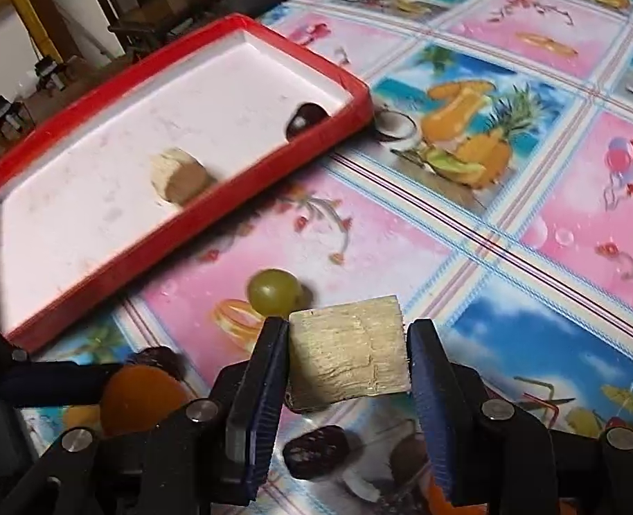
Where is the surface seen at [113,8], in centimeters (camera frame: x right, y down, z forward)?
(-84.8, -98.0, 137.4)

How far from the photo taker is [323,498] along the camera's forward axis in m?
0.153

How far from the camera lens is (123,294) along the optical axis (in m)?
0.234

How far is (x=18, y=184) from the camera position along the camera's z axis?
321 mm

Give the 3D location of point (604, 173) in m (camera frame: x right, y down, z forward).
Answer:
(0.164, -0.045, 0.199)

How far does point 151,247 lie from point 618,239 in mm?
243

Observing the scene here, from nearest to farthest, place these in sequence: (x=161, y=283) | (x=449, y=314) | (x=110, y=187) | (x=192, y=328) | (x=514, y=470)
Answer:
(x=514, y=470) → (x=449, y=314) → (x=192, y=328) → (x=161, y=283) → (x=110, y=187)

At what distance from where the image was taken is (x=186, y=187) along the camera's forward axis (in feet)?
0.798

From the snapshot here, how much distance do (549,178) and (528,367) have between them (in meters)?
0.109

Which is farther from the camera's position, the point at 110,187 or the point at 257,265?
the point at 110,187

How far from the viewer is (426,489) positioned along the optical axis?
0.146 m

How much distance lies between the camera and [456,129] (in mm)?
245

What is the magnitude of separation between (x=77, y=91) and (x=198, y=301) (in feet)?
4.071

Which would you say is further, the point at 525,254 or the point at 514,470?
the point at 525,254

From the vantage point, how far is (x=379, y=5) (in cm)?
35.7

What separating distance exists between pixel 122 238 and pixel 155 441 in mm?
206

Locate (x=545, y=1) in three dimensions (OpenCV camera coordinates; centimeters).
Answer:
(21.9, -24.4, 31.3)

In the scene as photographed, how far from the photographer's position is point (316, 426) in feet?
0.560

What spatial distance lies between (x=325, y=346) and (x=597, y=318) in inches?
5.17

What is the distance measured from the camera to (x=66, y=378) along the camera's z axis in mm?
138

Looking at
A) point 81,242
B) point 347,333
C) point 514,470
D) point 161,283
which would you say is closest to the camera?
point 514,470

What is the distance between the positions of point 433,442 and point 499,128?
0.691 feet

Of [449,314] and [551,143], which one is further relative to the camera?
[551,143]
